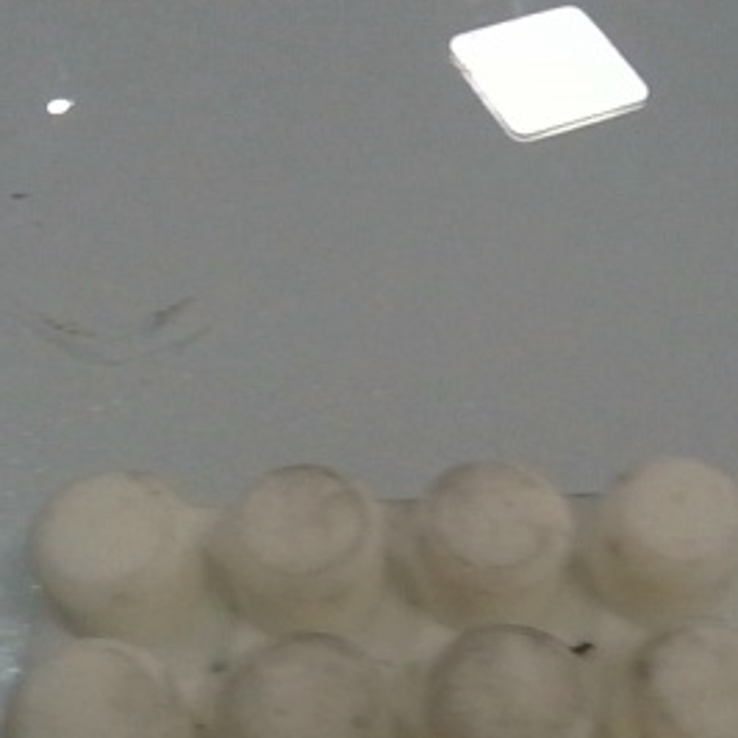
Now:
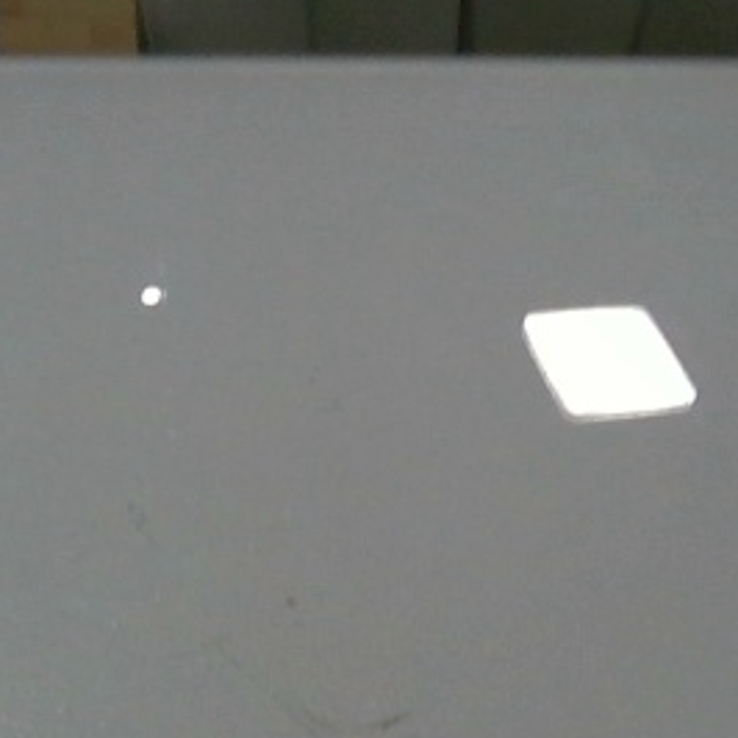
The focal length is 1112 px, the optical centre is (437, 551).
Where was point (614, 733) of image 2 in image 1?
[499, 270]
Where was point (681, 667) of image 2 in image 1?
[583, 183]
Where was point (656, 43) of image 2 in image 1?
out of view
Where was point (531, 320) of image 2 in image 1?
out of view
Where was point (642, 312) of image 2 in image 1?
out of view
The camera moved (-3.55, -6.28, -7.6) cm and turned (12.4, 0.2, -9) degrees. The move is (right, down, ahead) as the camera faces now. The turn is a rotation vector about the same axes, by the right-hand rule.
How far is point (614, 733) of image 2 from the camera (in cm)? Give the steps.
Match in image 1: (499, 270)
Lens distortion: small
Corrected for the turn = (499, 270) rotated by (-12.4, -0.2, 9) degrees = (517, 528)
Disparity in y = 528 − 733 = -205 px
Pixels from centre = 528 − 551 = -23 px
Depth = (focal length × move down − pixels from centre × move ahead) / disparity = (1112 × (-6.28) − (-23) × (-7.6)) / (-205) = (-6983.36 − 174.8) / (-205) = -7158.16 / (-205) = 34.9 cm
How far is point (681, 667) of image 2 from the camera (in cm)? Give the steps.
Match in image 1: (583, 183)
Lens distortion: small
Corrected for the turn = (583, 183) rotated by (-12.4, -0.2, 9) degrees = (608, 460)
Disparity in y = 460 − 667 = -207 px
Pixels from centre = 460 − 551 = -91 px
Depth = (focal length × move down − pixels from centre × move ahead) / disparity = (1112 × (-6.28) − (-91) × (-7.6)) / (-207) = (-6983.36 − 691.6) / (-207) = -7674.96 / (-207) = 37.1 cm
